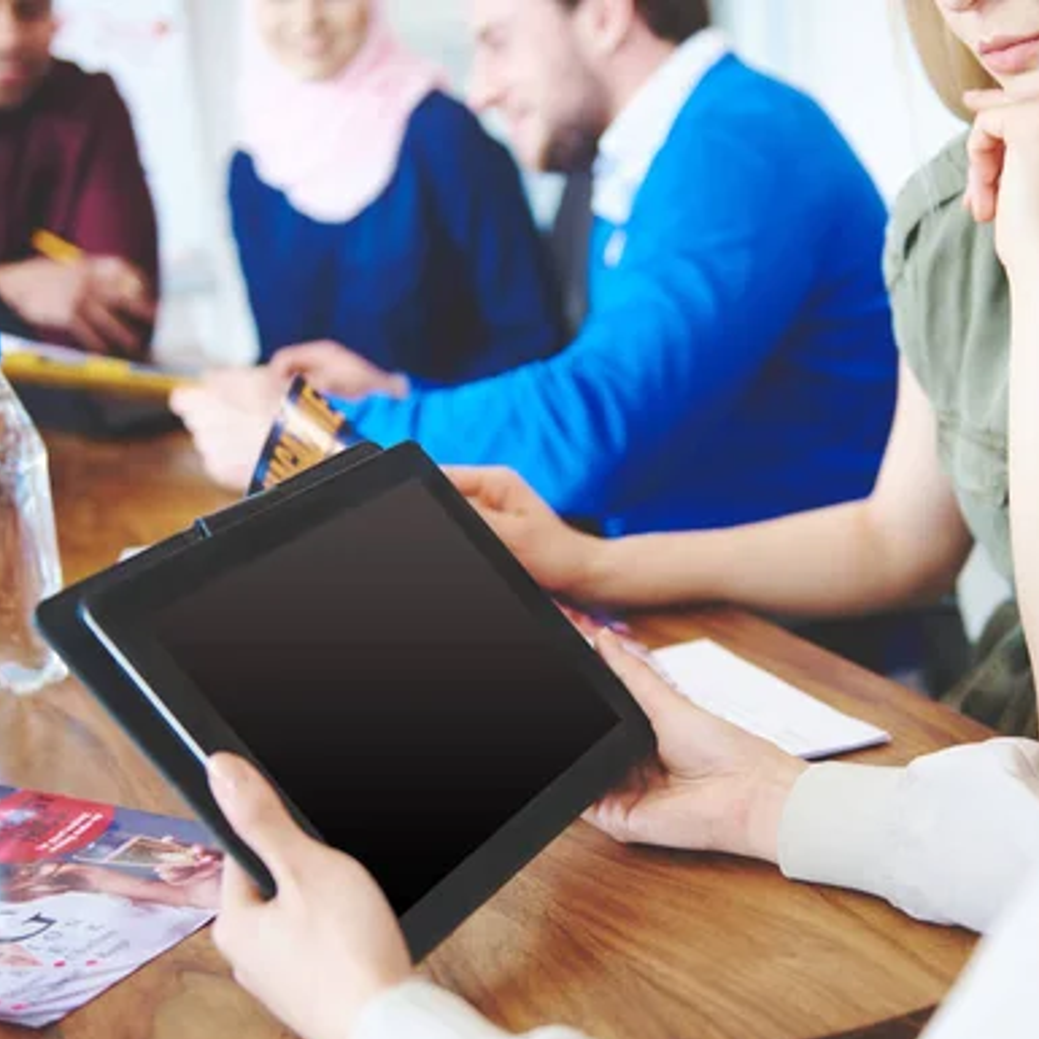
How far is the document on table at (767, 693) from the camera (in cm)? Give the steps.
Endpoints: (658, 648), (856, 751)
True size ~ 14.6 cm
Apparent size = sqrt((856 - 658)**2 + (751 - 648)**2) = 223 px
Focal length ~ 1560 px
Depth = focal length * true size / apparent size = 1560 * 14.6 / 223 = 102.1 cm
